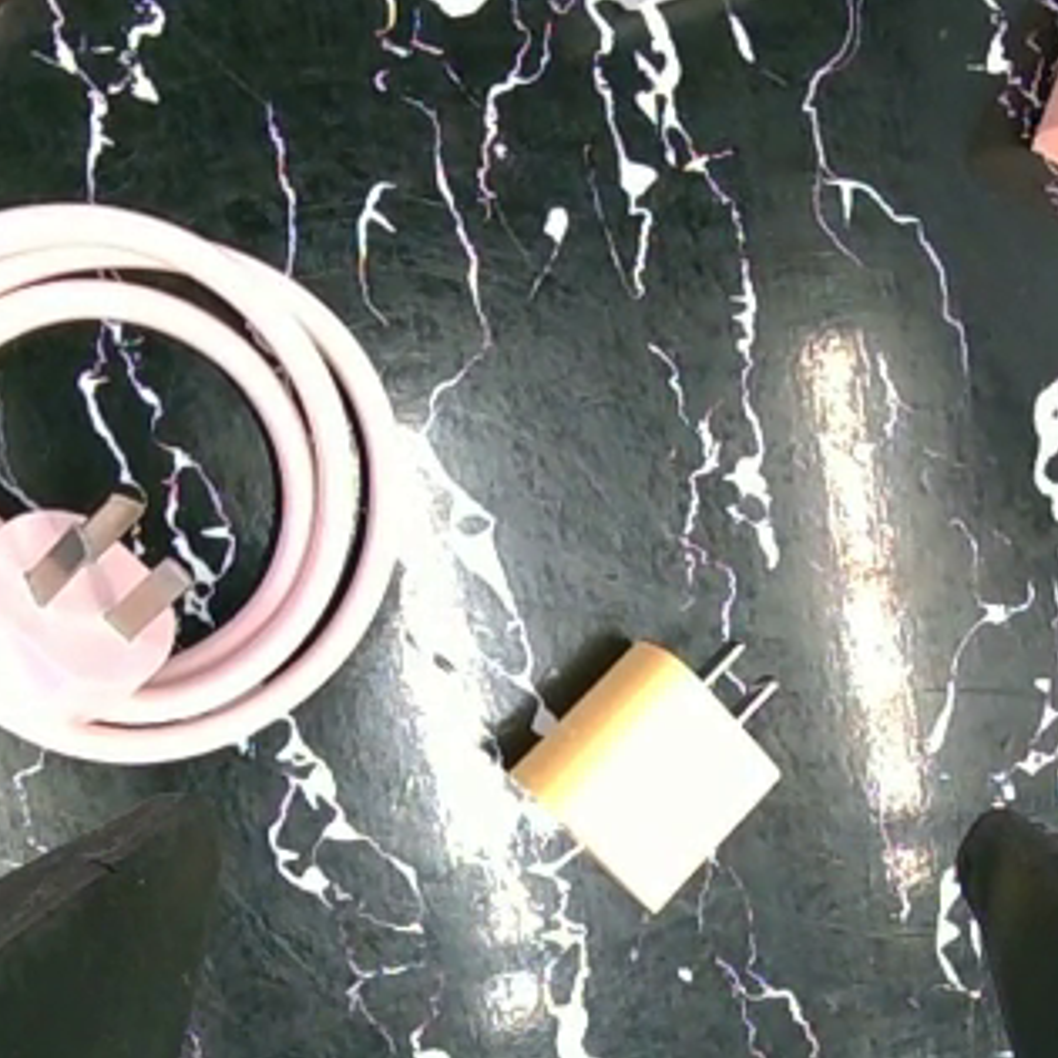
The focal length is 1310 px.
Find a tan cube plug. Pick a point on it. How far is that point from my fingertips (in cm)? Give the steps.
Where the fingertips would meet: pixel (599, 844), depth ≈ 14.9 cm
Tan cube plug: pixel (653, 770), depth ≈ 27.7 cm
Ahead = object depth - fingertip depth = 27.7 - 14.9 = 12.8 cm
Right of the fingertips ≈ 1.0 cm
Down from the fingertips ≈ 0.1 cm
Total distance = √(ahead² + right² + down²) = √(12.8² + 1.0² + 0.1²) = 12.8 cm
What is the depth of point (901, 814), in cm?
33.5
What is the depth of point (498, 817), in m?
0.294
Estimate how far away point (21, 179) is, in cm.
23.9
